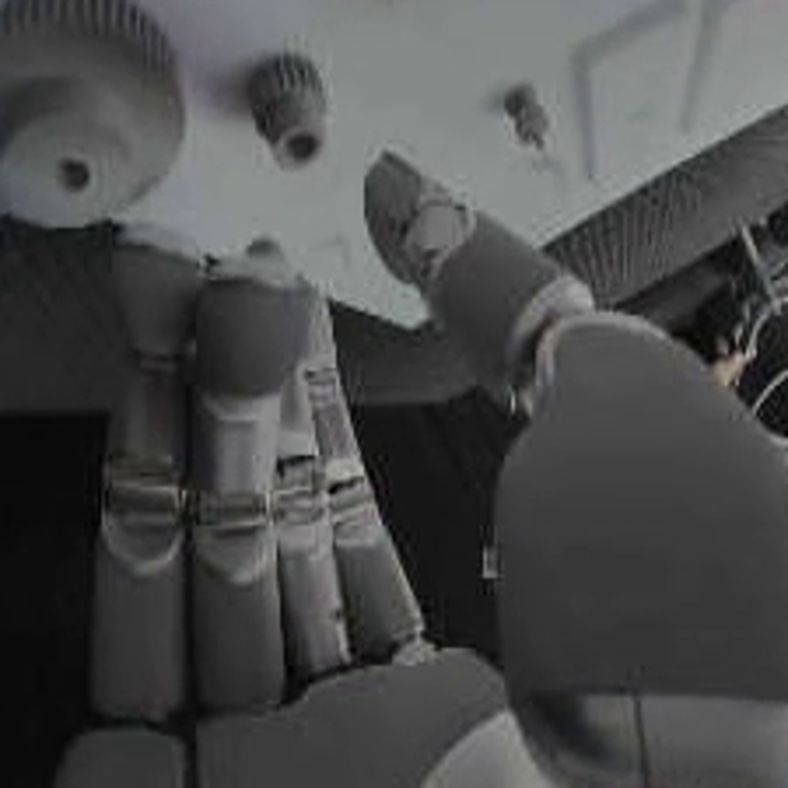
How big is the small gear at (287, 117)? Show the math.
Physical span ≈ 2.8 cm
Opposite edges: (287, 54), (287, 166)
Span in pixels = 166 − 54 = 112 px
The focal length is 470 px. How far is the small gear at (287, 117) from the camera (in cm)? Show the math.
Depth = focal length × physical span / span in pixels = 470 × 2.8 / 112 = 11.8 cm
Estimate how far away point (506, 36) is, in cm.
14.3
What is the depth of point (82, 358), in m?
0.20
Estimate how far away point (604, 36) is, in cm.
15.6
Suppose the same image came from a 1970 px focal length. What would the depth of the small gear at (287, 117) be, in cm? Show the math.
Depth = focal length × physical span / span in pixels = 1970 × 2.8 / 112 = 49.2 cm
